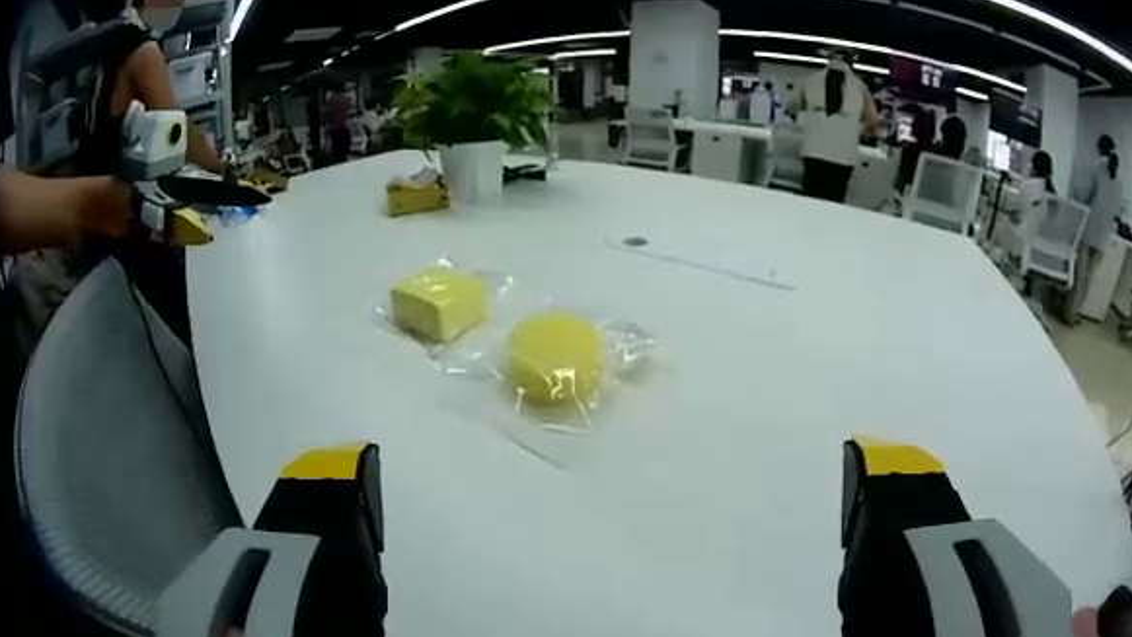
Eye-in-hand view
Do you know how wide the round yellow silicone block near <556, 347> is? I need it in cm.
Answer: 7.1 cm
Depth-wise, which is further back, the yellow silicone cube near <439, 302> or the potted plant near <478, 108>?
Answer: the potted plant
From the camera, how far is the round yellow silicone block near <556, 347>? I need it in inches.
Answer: 12.2 in
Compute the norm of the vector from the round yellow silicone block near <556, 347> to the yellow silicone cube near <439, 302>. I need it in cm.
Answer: 13.3 cm
